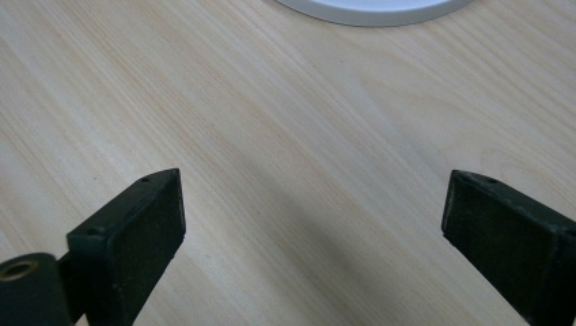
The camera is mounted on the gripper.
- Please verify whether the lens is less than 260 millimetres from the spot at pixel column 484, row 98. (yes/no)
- yes
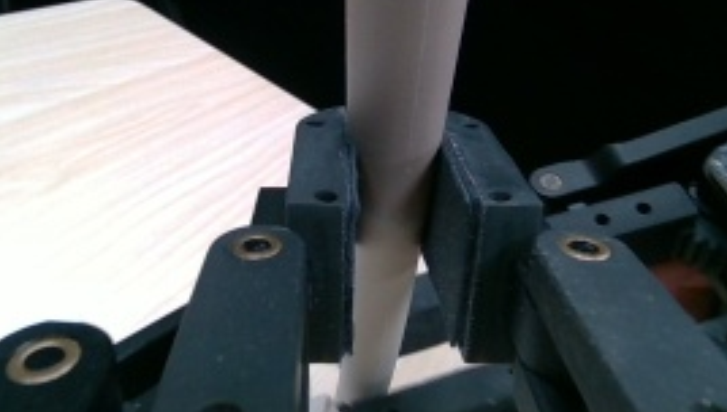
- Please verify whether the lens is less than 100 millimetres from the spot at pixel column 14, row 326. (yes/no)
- no
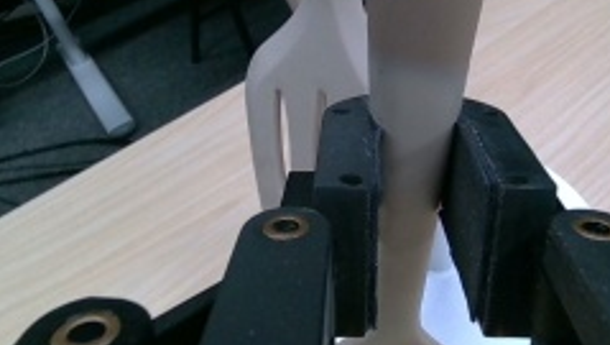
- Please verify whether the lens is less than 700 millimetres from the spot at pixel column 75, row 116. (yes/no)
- no
